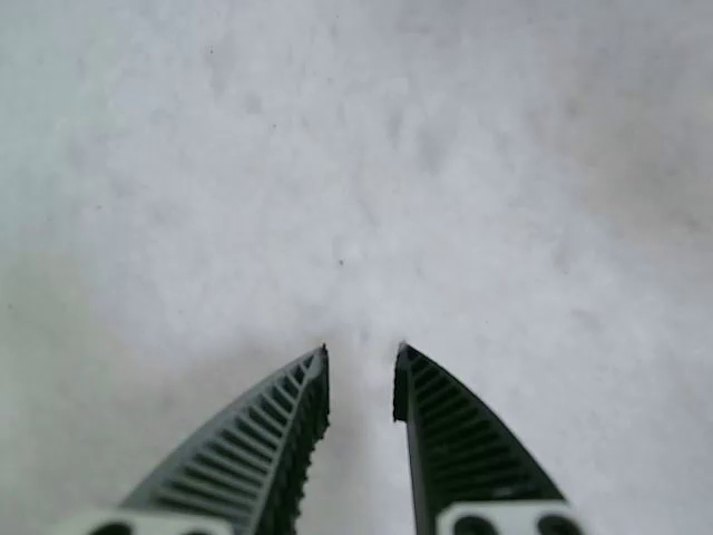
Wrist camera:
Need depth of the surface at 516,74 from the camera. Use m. approximately 0.17 meters
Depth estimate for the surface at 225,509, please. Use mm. approximately 80 millimeters
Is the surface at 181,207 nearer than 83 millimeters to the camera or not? no
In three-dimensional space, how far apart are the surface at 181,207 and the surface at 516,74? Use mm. approximately 120 millimeters
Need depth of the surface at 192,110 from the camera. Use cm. approximately 18 centimeters
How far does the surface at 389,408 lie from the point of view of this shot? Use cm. approximately 15 centimeters
